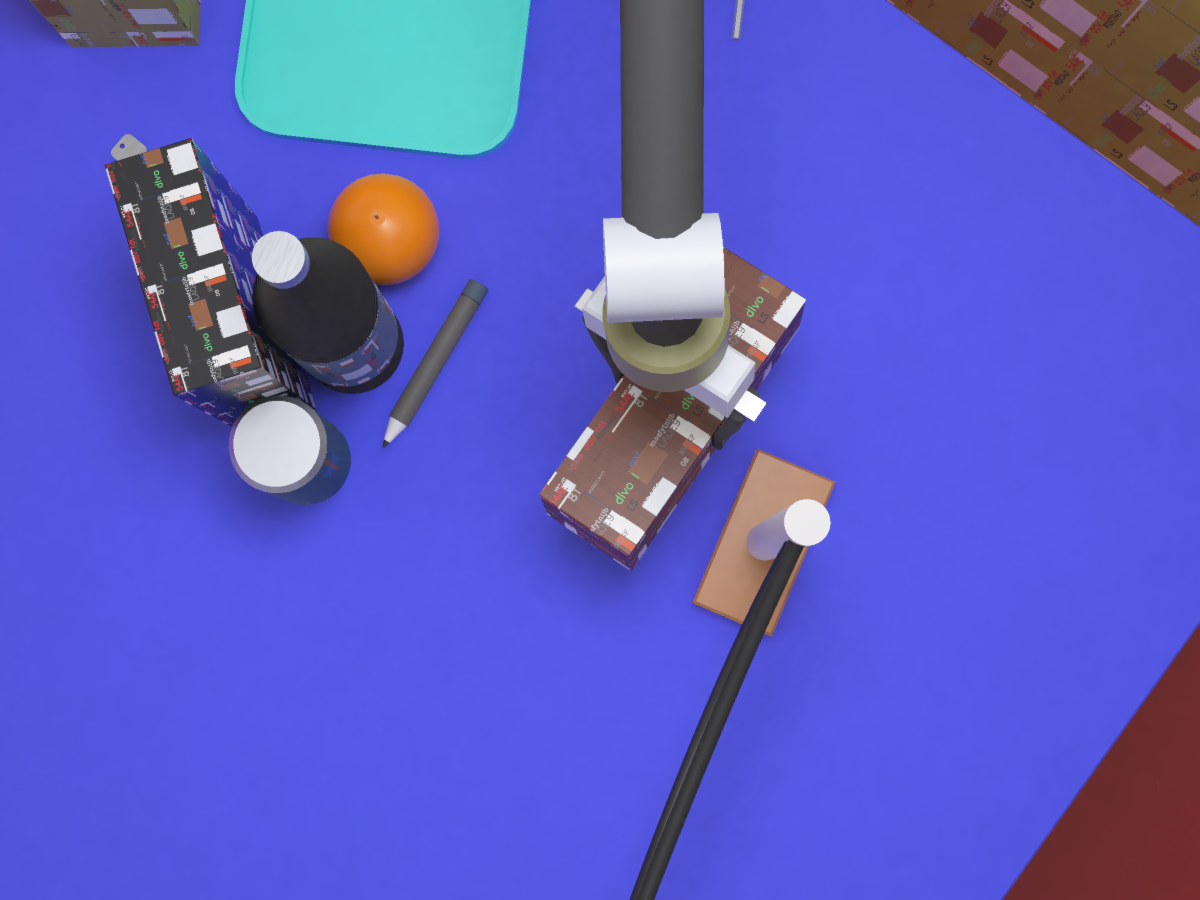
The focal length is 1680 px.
Q: camera to the marker seen at (435, 359) distance pls
A: approx. 1241mm
Q: What's the depth of the can seen at (289, 450) in this frame?
A: approx. 1128mm
Q: How much greater is the camera distance to point (576, 327) than to the box seen at (201, 280)?
A: approx. 211mm
Q: how far away is the can seen at (289, 450) from the box seen at (201, 280)
A: approx. 138mm
Q: Estimate the true distance between point (333, 423) and the bottle seen at (325, 312).
A: approx. 227mm
